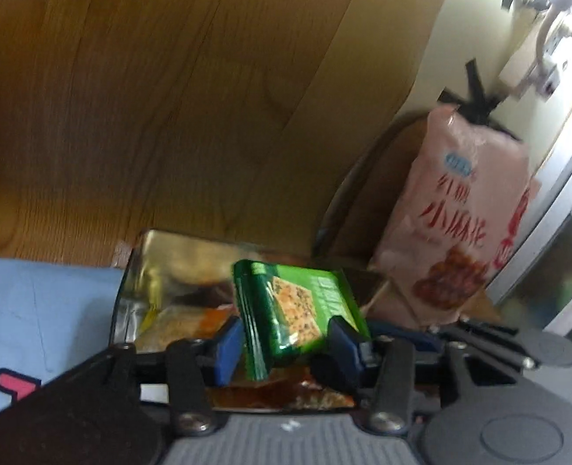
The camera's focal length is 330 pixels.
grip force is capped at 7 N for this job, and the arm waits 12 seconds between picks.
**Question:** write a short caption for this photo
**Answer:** a gripper with blue fingertips holds a green packet over a clear container of snacks.

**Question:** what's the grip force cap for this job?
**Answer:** the grip force is capped at 7 N.

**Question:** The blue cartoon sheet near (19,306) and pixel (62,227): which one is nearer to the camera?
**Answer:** the blue cartoon sheet near (19,306)

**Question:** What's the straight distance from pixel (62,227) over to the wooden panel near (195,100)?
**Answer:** 164 millimeters

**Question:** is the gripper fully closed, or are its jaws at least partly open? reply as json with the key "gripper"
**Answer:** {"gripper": "partly open"}

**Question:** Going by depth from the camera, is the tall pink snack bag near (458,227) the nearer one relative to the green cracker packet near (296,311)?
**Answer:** no

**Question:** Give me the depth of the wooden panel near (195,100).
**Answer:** 225 millimeters

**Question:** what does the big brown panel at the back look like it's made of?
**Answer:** wood, or something wood-grained

